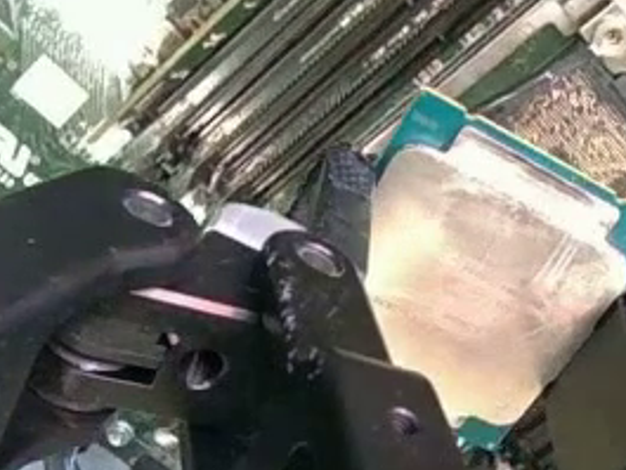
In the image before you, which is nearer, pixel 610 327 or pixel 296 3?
pixel 610 327

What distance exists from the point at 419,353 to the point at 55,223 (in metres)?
0.07

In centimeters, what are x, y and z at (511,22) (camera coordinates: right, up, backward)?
(4.3, 4.6, -20.6)

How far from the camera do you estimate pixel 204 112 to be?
21.8 cm

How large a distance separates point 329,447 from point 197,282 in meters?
0.04

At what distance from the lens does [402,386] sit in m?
0.09

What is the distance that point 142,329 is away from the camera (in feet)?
0.34

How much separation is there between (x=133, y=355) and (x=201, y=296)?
1.1 centimetres

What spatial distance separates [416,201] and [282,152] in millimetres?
88

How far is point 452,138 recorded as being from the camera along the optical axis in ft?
0.46

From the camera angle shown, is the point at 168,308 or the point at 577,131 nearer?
the point at 168,308

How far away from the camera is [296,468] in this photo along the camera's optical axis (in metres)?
0.09

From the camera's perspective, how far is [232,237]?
12.2 cm

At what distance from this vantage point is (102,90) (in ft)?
0.73

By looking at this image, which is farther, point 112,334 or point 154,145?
point 154,145

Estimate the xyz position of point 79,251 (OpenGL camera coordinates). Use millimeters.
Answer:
(-23, -2, -96)

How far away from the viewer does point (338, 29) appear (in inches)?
8.17
